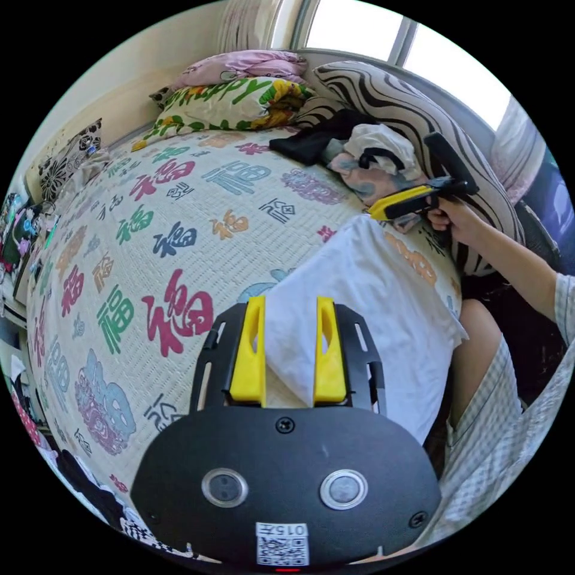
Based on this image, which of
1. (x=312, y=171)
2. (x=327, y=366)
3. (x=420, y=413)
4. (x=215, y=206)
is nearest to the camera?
(x=327, y=366)

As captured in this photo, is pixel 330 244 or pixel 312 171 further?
pixel 312 171

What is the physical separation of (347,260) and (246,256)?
0.555 ft

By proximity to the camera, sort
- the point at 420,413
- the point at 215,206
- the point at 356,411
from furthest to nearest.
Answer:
1. the point at 215,206
2. the point at 420,413
3. the point at 356,411

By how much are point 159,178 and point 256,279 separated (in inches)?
18.16

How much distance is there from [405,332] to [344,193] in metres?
0.359

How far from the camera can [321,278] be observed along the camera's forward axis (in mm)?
252

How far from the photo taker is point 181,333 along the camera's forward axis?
201 millimetres

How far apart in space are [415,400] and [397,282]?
0.213m

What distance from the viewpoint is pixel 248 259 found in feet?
0.864

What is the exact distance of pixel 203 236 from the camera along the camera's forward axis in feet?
0.868

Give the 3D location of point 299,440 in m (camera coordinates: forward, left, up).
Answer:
(0.041, -0.003, -0.046)

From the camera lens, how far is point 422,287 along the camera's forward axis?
0.282 meters

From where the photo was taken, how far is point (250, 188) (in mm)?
332

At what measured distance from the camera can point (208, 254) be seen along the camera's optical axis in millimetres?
253

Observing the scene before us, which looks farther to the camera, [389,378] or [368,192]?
[368,192]

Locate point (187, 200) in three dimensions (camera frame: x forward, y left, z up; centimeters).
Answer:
(29.4, 22.8, 20.2)

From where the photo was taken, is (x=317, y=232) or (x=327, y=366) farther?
(x=317, y=232)

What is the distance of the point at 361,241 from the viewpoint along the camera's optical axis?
11.46 inches

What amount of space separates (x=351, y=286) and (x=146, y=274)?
0.345 m

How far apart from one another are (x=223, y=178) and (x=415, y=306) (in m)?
0.507

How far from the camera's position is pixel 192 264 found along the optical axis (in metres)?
0.241

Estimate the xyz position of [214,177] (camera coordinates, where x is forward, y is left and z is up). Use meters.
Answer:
(0.337, 0.195, 0.290)
